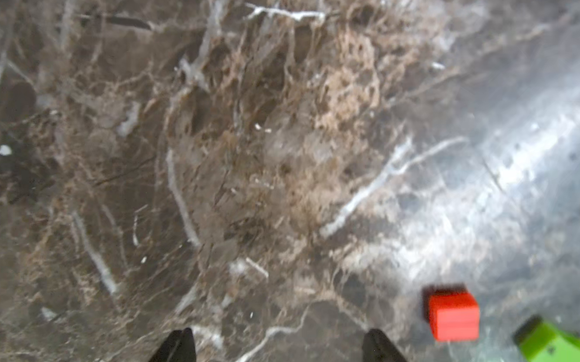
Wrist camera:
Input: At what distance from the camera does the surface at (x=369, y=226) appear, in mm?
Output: 118
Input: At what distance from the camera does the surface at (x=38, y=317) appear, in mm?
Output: 150
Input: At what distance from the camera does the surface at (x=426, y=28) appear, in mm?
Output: 95
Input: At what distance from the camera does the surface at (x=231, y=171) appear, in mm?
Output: 115
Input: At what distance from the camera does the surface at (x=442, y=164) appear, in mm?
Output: 108
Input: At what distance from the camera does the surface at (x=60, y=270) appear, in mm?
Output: 138
